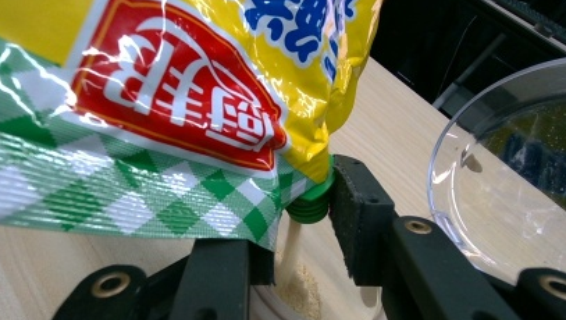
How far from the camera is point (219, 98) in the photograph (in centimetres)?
6.4

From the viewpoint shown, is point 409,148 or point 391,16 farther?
point 391,16

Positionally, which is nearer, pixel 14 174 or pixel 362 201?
pixel 14 174

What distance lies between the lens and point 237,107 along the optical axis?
0.213 ft

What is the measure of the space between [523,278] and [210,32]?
0.269ft

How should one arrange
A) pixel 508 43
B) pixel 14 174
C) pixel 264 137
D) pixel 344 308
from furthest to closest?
pixel 508 43 → pixel 344 308 → pixel 264 137 → pixel 14 174

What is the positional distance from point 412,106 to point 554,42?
950mm

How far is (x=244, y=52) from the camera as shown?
0.221 ft

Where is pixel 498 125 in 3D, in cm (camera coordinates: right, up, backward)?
(8.7, 1.4, -12.3)

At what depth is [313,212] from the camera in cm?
9.7

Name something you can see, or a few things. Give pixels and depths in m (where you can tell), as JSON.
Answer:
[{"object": "green ribbed plastic spout", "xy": [310, 202], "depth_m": 0.093}, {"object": "clear cup", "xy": [310, 299]}, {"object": "seasoning pouch", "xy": [157, 98], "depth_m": 0.056}]

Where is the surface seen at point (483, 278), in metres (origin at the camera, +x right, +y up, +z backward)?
(0.038, -0.023, -0.058)

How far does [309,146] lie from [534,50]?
132.5cm

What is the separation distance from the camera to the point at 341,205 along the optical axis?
9.2 cm

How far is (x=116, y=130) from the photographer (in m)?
0.053

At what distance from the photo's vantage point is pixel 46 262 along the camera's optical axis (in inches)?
6.10

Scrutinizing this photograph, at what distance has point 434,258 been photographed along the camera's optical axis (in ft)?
0.207

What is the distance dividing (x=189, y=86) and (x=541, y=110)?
0.422 feet
